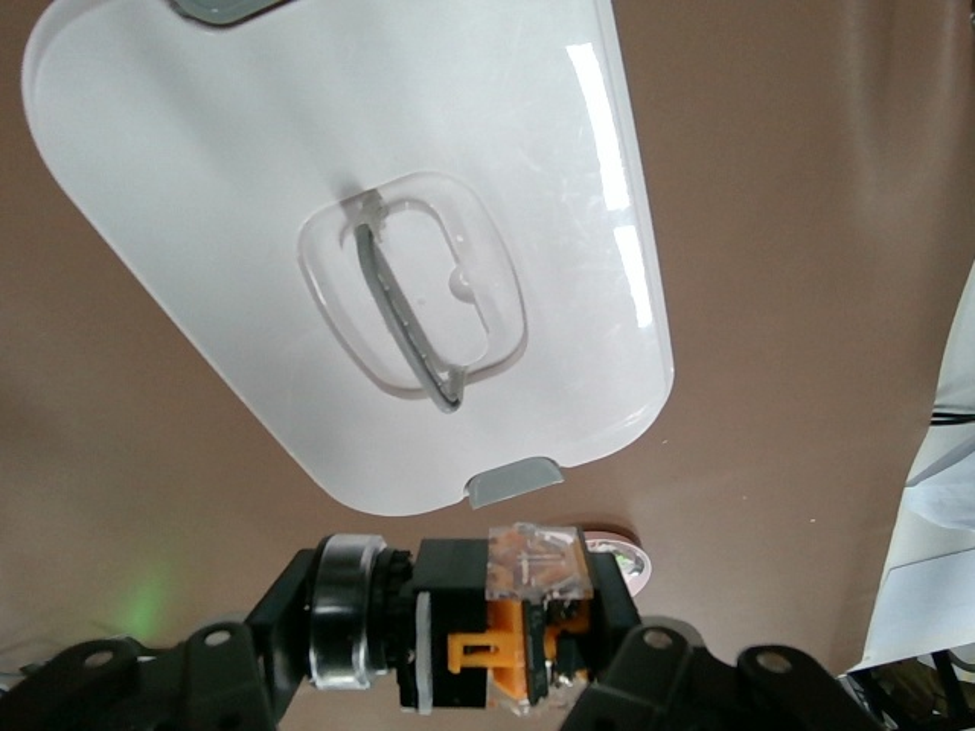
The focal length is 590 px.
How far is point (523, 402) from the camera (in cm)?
35.4
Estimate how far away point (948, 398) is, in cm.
62.6
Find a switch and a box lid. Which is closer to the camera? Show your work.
Switch: pixel (503, 646), depth ≈ 12.9 cm
Box lid: pixel (227, 273), depth ≈ 27.5 cm
Depths: 12.9 < 27.5
Answer: switch
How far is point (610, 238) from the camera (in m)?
0.289
